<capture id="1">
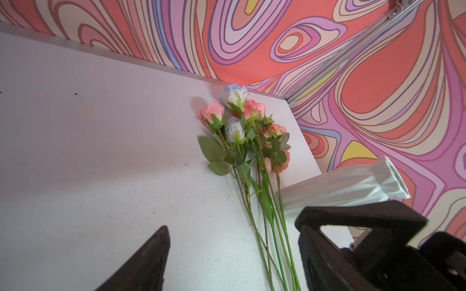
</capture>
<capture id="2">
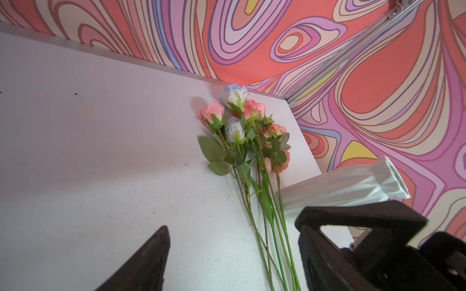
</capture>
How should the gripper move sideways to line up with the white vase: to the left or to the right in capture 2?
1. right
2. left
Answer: 1.
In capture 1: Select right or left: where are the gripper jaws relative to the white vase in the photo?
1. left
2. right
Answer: 1.
